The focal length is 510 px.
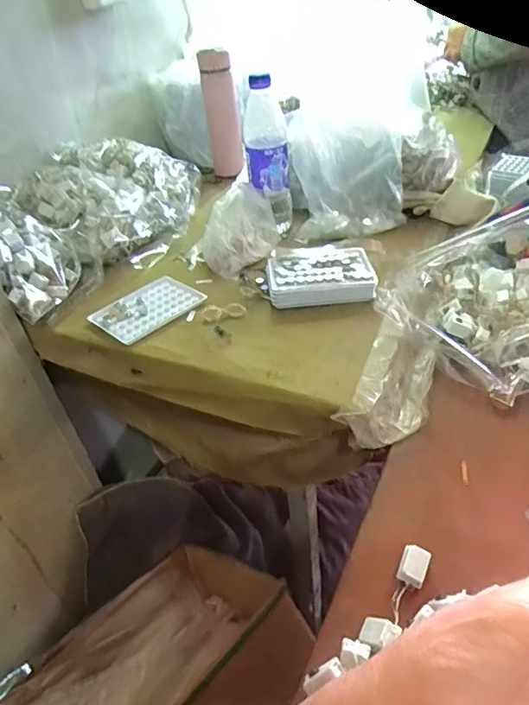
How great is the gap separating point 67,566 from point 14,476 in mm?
220

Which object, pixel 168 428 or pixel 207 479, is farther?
pixel 207 479

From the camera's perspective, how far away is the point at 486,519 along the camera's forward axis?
432 mm

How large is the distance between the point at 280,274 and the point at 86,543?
55.2cm

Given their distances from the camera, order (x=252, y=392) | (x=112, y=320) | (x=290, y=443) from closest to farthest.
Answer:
(x=252, y=392), (x=290, y=443), (x=112, y=320)

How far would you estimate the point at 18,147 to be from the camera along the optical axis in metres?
0.997

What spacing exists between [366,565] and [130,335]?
0.395 m

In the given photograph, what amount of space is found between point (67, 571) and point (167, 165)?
0.729m

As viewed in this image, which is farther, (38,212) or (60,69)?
(60,69)

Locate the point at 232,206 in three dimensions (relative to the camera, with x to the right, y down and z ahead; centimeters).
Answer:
(-4.7, -21.7, 75.2)

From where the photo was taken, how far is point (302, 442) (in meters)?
0.562

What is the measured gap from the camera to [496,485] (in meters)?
0.458

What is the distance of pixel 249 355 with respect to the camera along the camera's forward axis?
581mm

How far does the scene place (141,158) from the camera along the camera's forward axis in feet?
3.090

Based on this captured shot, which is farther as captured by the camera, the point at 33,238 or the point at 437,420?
the point at 33,238

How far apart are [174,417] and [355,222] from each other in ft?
1.337

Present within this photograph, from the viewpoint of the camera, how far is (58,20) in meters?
0.969

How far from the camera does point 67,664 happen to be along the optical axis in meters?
0.753

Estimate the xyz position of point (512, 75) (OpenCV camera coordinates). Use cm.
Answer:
(56.5, -63.2, 115.4)

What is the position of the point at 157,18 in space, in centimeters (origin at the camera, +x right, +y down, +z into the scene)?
(-25.2, -78.8, 119.2)

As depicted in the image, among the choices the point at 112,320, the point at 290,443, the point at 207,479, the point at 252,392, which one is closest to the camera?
the point at 252,392

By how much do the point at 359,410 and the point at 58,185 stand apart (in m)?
0.698

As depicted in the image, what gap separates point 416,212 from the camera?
82.3 cm
